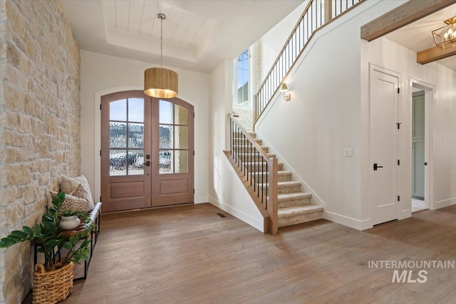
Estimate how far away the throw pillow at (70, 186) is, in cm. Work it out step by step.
Edges: (59, 184), (79, 184)
Real size ≈ 24.5 cm
Apparent size = 79 − 59 = 20 px
Focal length ≈ 220 px
Depth = focal length × real size ÷ apparent size = 220 × 24.5 ÷ 20 = 269.5 cm
